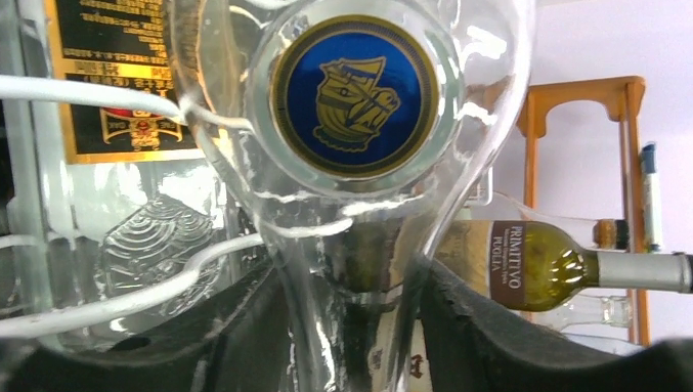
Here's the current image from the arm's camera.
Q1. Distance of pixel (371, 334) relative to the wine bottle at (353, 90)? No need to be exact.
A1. 0.06 m

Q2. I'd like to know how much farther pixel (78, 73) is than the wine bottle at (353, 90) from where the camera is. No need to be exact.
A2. 0.05 m

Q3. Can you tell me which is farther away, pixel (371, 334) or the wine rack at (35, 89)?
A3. pixel (371, 334)

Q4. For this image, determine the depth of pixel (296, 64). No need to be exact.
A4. 0.09 m

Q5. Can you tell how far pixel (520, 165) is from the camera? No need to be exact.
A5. 0.76 m

